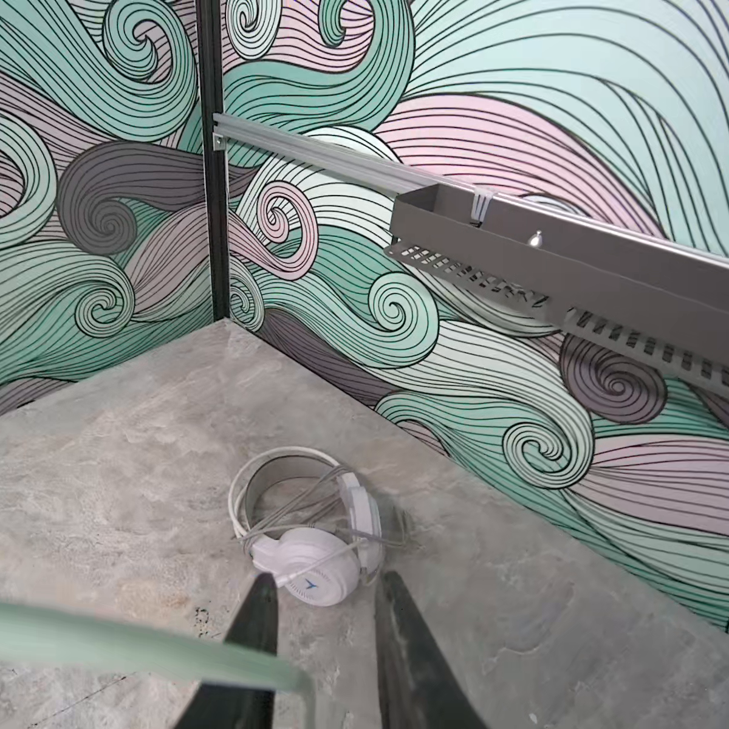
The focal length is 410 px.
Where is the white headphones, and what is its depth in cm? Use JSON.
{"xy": [310, 560], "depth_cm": 44.0}
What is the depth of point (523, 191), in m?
0.507
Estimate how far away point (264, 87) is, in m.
0.699
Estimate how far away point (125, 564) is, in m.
0.504
